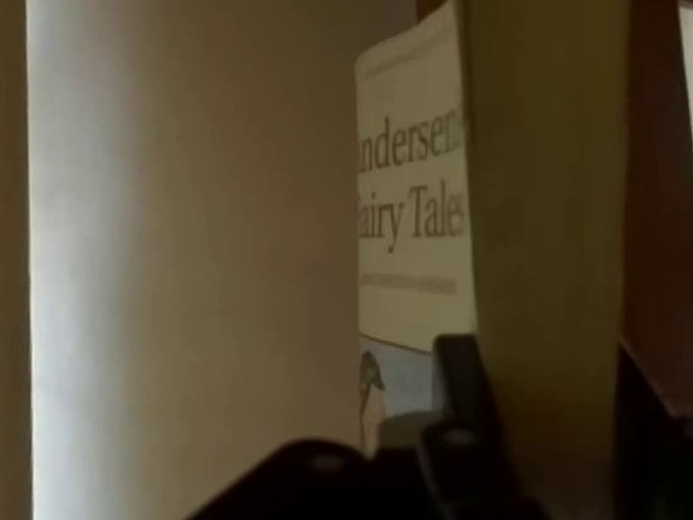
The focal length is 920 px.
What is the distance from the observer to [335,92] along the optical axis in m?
0.33

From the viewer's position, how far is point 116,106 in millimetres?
287

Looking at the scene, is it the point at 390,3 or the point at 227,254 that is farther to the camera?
the point at 390,3

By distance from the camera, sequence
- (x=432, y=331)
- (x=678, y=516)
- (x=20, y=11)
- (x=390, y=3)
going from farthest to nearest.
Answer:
(x=390, y=3), (x=20, y=11), (x=432, y=331), (x=678, y=516)

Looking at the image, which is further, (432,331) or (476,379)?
(432,331)

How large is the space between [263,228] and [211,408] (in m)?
0.06

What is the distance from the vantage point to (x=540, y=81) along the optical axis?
12.7 centimetres

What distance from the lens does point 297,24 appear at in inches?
12.84

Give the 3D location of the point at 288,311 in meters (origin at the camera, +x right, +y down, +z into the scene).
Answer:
(-0.019, 0.017, 0.308)

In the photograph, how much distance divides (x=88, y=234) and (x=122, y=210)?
13 millimetres

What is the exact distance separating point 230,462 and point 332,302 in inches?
2.53

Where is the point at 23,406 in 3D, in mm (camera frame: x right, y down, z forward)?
(-88, 40, 252)

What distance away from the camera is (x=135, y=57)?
0.961 ft

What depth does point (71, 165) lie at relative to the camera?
10.90 inches

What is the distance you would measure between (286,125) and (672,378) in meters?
0.15

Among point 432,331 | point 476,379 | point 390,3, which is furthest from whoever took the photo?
point 390,3

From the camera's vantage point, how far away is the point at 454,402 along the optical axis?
0.459 ft

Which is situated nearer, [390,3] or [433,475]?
[433,475]

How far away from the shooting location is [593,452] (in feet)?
0.47

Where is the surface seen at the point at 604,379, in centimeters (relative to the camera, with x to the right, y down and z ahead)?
(3.9, 1.8, 14.0)

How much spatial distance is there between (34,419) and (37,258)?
46 mm

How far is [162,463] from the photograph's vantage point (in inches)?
11.01

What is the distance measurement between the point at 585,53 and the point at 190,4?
0.21 meters
